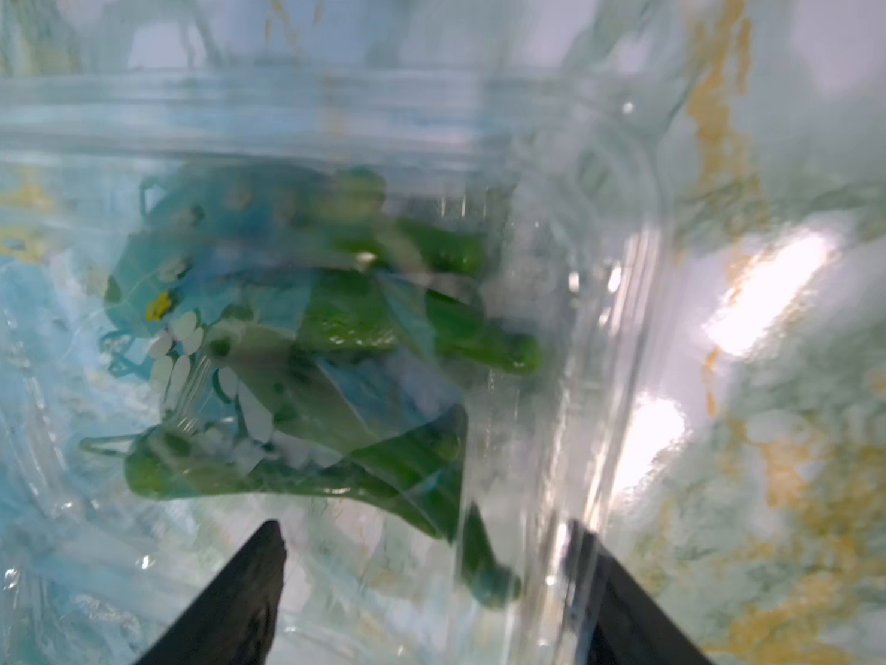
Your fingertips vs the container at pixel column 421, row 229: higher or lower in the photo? Lower.
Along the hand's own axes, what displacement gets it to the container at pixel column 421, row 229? 0.3 centimetres right, 5.8 centimetres up, 4.7 centimetres forward.
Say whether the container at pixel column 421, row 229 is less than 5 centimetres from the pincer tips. No.
